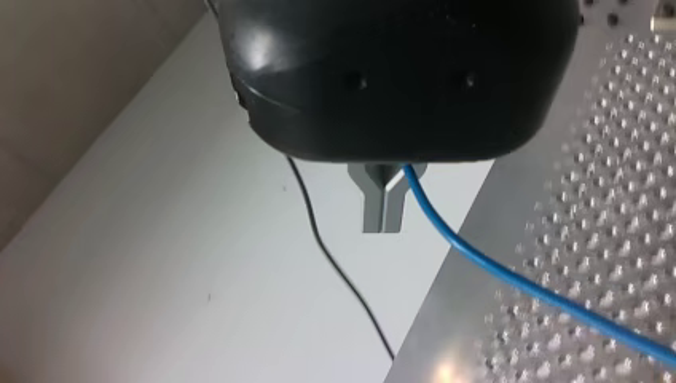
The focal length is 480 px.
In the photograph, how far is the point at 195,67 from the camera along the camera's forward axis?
6.934ft

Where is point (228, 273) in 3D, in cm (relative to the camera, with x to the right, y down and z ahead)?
(-31.1, 18.2, 131.4)

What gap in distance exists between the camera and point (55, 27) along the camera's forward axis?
1886 millimetres

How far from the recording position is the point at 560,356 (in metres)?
0.30

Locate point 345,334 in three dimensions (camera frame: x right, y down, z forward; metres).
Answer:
(0.004, 0.279, 1.059)

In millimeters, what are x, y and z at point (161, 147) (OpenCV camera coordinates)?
(-688, -224, 1840)

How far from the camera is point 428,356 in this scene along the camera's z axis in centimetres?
33.6

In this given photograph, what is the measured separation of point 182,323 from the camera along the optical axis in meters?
1.28

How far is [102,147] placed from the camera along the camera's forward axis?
6.663 ft

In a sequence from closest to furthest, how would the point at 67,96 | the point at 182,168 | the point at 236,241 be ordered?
the point at 236,241, the point at 182,168, the point at 67,96

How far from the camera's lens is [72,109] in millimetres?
1996

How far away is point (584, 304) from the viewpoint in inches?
12.45

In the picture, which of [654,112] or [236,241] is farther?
[236,241]

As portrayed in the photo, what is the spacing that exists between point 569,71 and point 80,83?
2.06 metres

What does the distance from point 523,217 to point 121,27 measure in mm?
2175

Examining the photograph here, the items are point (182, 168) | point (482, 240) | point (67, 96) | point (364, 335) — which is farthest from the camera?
point (67, 96)

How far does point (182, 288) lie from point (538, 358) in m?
1.21

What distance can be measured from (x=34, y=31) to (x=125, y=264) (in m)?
1.02

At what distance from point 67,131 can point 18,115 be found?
7.46 inches

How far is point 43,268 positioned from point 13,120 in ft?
1.96

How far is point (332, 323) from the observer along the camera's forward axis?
3.571 ft

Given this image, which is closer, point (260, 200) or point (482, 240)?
point (482, 240)

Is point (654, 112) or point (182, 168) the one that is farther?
point (182, 168)
